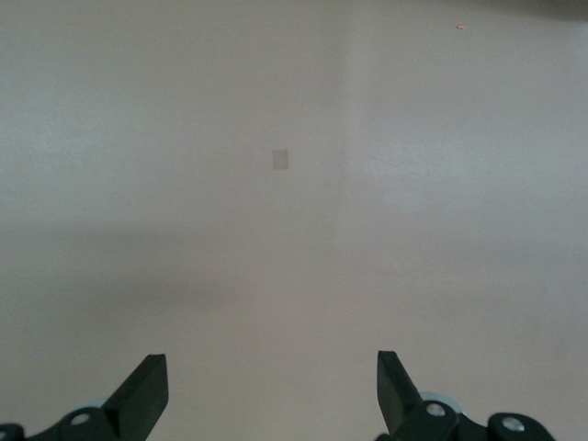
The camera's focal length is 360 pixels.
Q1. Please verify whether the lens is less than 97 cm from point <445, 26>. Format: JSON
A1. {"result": true}

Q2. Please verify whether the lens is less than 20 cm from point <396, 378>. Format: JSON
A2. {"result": true}

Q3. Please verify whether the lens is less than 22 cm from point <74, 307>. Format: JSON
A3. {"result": false}

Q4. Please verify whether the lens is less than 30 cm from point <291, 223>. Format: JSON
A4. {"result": false}

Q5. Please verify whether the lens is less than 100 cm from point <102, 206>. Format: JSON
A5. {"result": true}

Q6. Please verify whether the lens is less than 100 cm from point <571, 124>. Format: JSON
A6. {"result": true}

